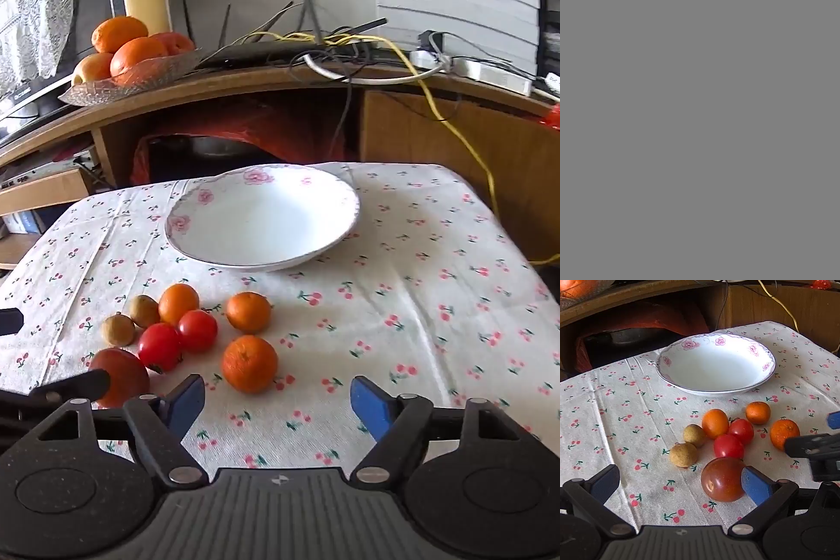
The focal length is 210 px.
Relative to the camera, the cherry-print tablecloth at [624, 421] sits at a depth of 25.8 cm.
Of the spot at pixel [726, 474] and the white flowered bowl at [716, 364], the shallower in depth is the spot at pixel [726, 474].
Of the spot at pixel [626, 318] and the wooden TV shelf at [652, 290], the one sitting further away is the spot at pixel [626, 318].
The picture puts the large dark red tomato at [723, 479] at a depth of 16.1 cm.
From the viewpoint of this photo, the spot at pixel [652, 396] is 29.5 cm away.
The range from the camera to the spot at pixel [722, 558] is 4.8 cm.
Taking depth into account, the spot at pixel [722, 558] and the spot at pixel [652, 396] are 26.8 cm apart.
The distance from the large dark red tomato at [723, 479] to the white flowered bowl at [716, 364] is 22.4 cm.
